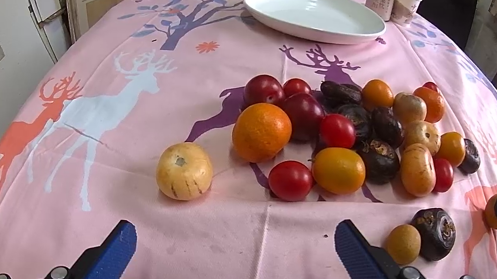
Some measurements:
> If you were aiming the camera, would you swing it left or right to put the paper cup dead centre?
right
> A time-of-flight sensor at the camera times light round trips. Which gives the shorter round trip: the red tomato near (289, 177) or the paper cup?
the red tomato
> If you rotated this photo by 180 degrees, would the paper cup be the higher of the two, compared with the red tomato near (289, 177)?
no
> After mirroring the image left-to-right, which would appear higher, the red tomato near (289, 177) or the paper cup?
the paper cup
> If the box drawn around the red tomato near (289, 177) is expanded until it covers the paper cup too, which vertical edge of the box stays where it was, the left or right one?
left
> Would it be accurate to say the red tomato near (289, 177) is farther from the camera than the paper cup?
no
